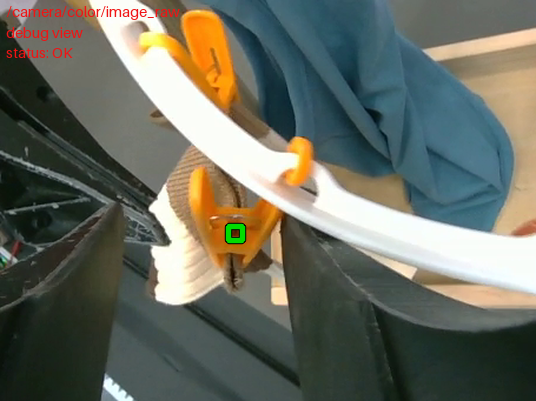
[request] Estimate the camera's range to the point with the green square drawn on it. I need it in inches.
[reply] The camera is 6 in from the point with the green square drawn on it.
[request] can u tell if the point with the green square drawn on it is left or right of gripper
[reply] I'm going with right.
